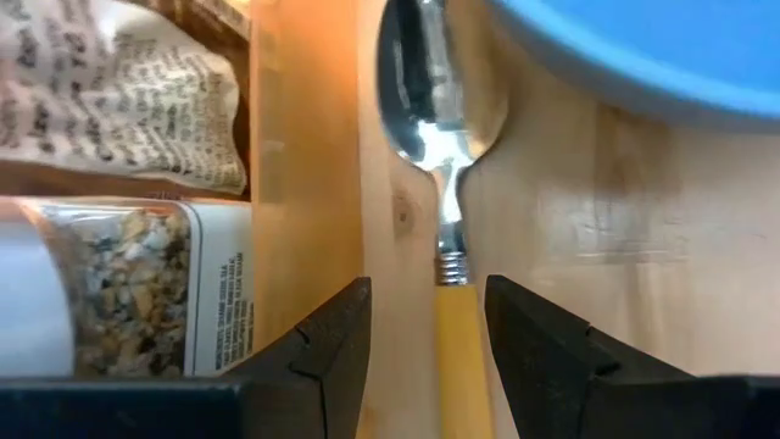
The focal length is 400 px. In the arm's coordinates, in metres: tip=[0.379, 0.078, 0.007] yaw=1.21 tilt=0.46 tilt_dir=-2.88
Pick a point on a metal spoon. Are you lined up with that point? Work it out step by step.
Metal spoon: at (445, 134)
Spot straight below the gripper: (441, 283)
Gap right in the picture ≈ 0.003 m
Gap up in the picture ≈ 0.047 m
Picture right, in the arm's axes = (cos(yaw), sin(yaw)) = (cos(1.21), sin(1.21)) = (0.353, 0.936)
Picture up, in the arm's axes = (-sin(yaw), cos(yaw)) = (-0.936, 0.353)
Move = gap right * picture right + gap up * picture up = 0.003 * (0.353, 0.936) + 0.047 * (-0.936, 0.353) = (-0.043, 0.019) m
New position = tip + move = (0.379, 0.078) + (-0.043, 0.019) = (0.336, 0.097) m
Distance to move = sqrt((-0.043)^2 + 0.019^2) = 0.047 m
Lined up (within 0.02 m)? 0.047 >= 0.02, so no
